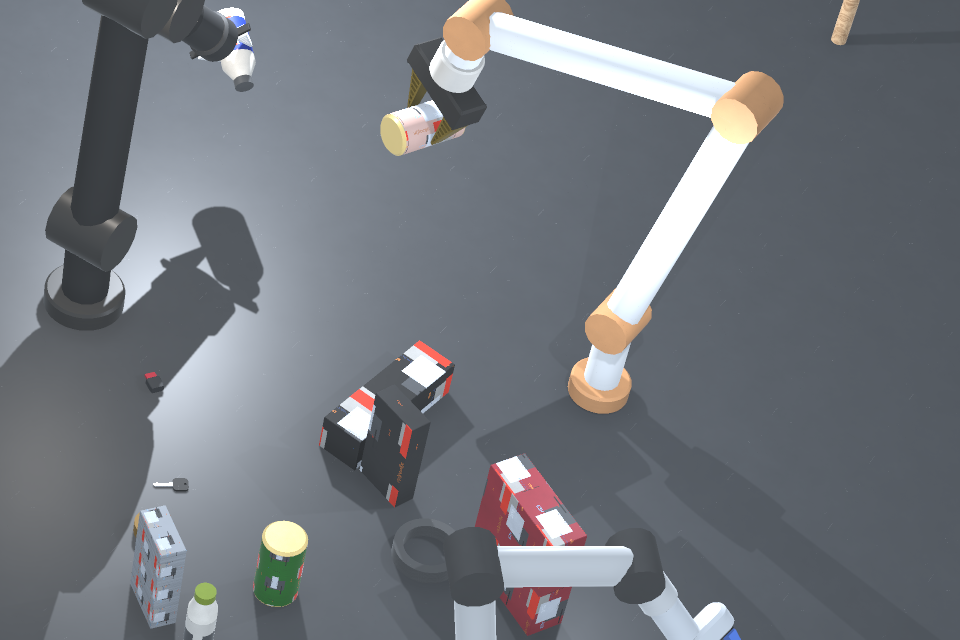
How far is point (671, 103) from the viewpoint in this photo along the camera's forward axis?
4.188 meters

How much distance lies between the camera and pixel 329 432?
4.433 m

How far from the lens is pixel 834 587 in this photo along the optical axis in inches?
174.86

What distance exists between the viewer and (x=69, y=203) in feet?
14.581

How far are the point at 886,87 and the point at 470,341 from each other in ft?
3.549

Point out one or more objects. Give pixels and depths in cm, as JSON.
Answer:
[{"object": "key", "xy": [175, 484], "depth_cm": 435.9}]

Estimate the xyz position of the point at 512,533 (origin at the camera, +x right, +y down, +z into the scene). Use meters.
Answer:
(0.047, 0.307, 4.226)

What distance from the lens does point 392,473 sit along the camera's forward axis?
4372 mm

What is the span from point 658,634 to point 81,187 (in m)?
1.086

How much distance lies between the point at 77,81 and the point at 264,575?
114.3 centimetres

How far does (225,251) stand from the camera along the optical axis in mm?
4727

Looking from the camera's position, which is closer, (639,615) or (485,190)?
(639,615)

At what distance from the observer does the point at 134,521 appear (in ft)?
14.026

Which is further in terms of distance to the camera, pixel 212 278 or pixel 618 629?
pixel 212 278

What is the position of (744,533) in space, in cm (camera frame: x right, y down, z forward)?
(40.4, 32.6, 448.8)

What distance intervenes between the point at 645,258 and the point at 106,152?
816mm

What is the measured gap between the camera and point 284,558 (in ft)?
13.620

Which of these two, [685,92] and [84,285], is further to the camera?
[84,285]
